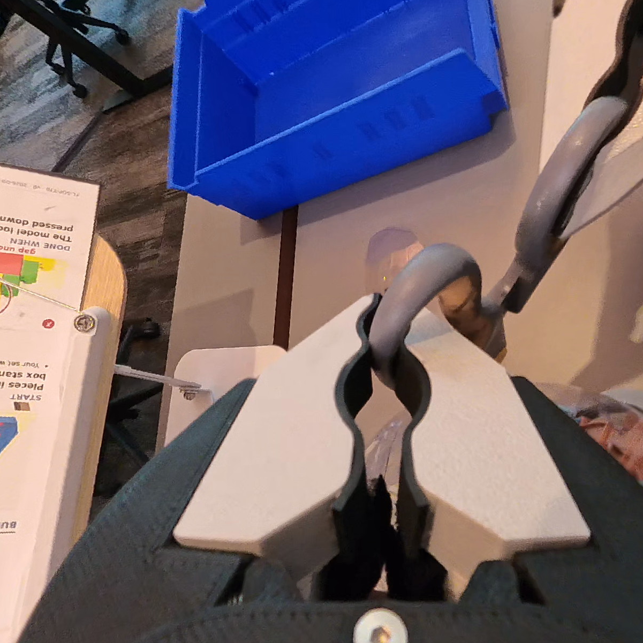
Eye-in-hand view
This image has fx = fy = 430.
What's the depth to the blue bin at pixel (343,48), in inches? Number only.

19.0

So how far away from us is the point at (395,381) in this picture, in inches? Number only.

4.4

farther from camera: the point at (63,393) or the point at (545,440)?

point at (63,393)

